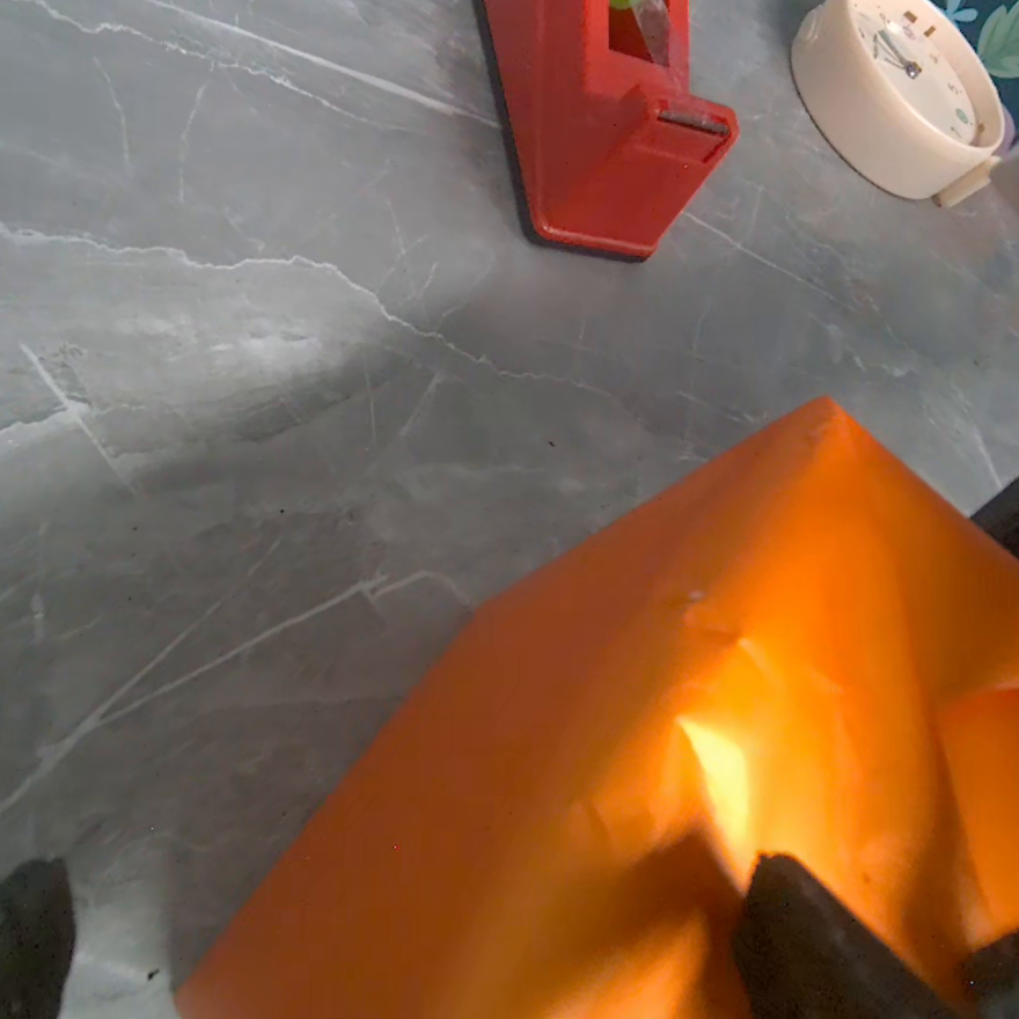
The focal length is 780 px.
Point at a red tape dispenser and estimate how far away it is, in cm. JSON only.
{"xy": [615, 141], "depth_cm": 27.3}
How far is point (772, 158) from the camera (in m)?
0.412
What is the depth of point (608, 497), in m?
0.282
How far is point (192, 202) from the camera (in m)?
0.255
